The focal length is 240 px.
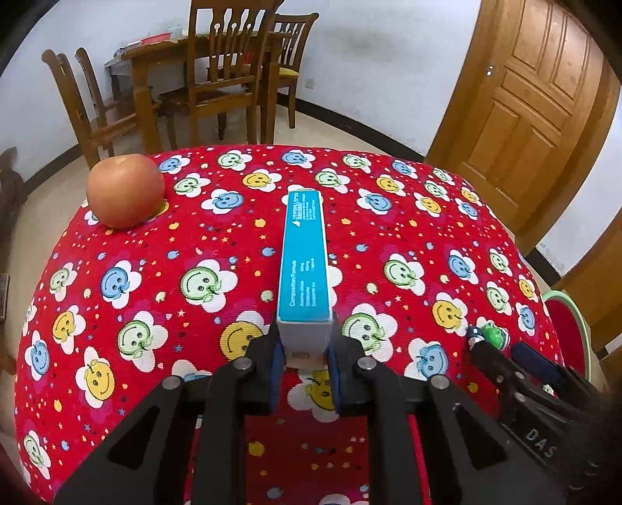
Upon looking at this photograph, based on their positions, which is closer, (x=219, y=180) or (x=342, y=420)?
(x=342, y=420)

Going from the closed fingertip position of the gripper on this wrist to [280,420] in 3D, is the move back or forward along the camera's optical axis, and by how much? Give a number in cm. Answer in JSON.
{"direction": "back", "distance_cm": 2.6}

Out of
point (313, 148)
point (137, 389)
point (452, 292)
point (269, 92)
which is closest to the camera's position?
point (137, 389)

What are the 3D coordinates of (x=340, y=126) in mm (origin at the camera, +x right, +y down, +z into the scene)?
(254, -1039, 1683)

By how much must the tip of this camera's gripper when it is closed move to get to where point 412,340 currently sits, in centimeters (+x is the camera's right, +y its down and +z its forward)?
(7.0, 2.1, 1.1)

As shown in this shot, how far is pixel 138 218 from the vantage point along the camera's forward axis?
0.165 m

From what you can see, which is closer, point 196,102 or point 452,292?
point 452,292

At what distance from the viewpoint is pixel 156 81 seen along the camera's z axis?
1.110 metres

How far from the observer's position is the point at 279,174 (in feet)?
0.775

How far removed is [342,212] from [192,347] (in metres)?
0.162

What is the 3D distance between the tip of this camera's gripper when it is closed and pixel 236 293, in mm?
50

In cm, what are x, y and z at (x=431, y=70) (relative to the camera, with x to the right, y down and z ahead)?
(75.3, -114.3, 97.5)

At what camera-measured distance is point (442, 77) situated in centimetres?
96.0

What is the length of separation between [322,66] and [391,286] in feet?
6.518

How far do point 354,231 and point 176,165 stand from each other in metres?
0.210

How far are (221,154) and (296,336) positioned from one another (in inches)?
9.58

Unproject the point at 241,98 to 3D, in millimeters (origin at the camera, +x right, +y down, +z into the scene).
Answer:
(-309, -735, 896)

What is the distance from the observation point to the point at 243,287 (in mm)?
152

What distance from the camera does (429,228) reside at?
0.217 meters

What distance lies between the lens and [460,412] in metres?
0.049

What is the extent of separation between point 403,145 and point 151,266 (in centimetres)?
169.6

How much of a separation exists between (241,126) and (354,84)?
2.921ft

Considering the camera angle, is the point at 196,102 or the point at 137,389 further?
the point at 196,102

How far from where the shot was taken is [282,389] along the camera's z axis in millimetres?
116

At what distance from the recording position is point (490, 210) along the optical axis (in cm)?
27.4

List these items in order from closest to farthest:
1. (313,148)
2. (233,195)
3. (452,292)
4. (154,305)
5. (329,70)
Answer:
1. (154,305)
2. (452,292)
3. (233,195)
4. (313,148)
5. (329,70)

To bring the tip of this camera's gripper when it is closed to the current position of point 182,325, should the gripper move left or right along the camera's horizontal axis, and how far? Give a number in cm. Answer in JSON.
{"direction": "left", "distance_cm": 7.7}
